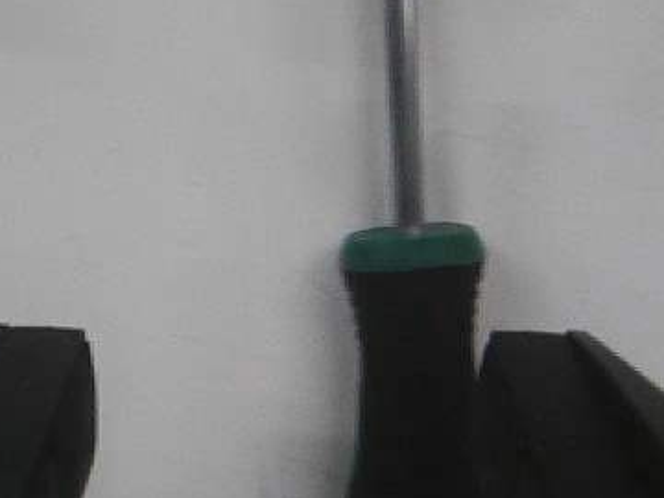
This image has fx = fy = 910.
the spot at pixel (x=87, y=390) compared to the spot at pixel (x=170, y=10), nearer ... the spot at pixel (x=87, y=390)
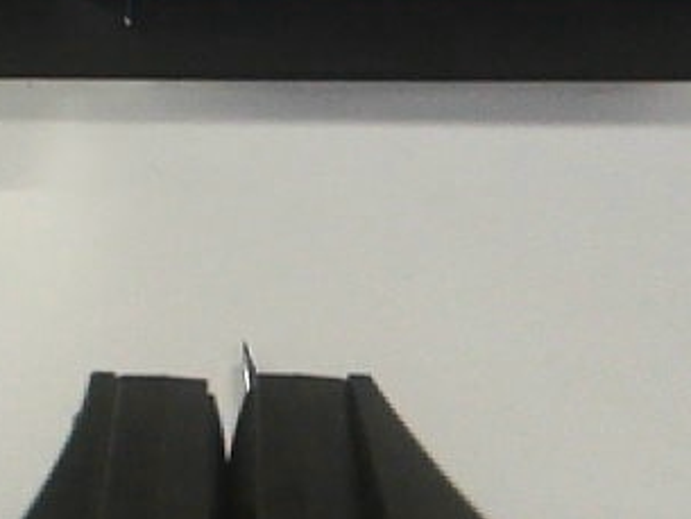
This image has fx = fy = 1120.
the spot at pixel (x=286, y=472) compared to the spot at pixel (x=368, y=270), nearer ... the spot at pixel (x=286, y=472)
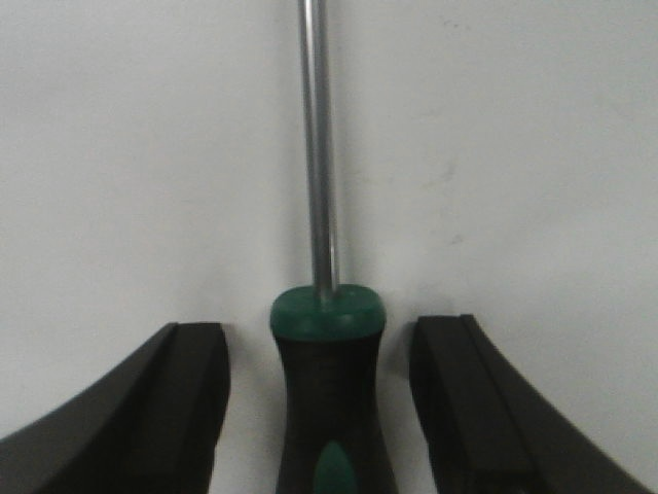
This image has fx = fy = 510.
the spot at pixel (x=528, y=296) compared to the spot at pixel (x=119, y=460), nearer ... the spot at pixel (x=119, y=460)
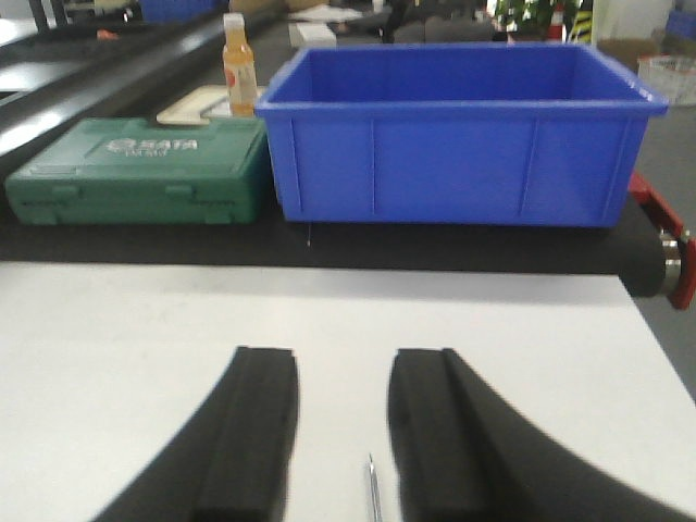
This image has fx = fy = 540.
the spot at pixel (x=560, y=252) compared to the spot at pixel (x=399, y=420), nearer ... the spot at pixel (x=399, y=420)
